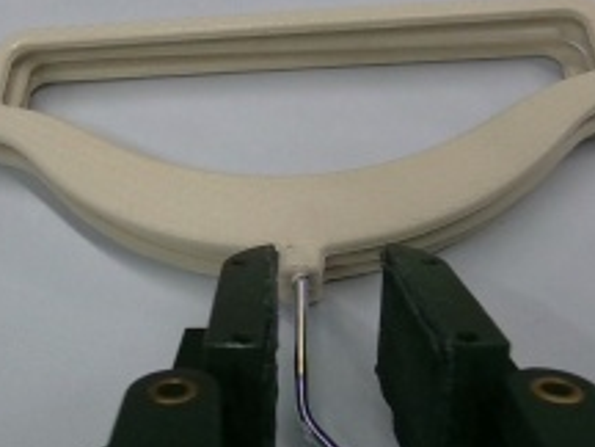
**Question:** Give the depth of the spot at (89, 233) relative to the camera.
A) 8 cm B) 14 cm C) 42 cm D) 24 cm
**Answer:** B) 14 cm

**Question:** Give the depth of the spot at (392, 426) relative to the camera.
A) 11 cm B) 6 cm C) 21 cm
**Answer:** A) 11 cm

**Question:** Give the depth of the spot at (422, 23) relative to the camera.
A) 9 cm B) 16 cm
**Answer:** B) 16 cm

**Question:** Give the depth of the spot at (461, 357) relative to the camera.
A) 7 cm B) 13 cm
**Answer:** A) 7 cm

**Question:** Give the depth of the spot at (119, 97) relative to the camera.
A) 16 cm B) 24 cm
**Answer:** A) 16 cm

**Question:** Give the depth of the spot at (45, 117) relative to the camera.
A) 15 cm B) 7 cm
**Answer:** A) 15 cm

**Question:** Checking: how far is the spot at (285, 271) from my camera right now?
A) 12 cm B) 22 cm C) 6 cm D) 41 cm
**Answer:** A) 12 cm

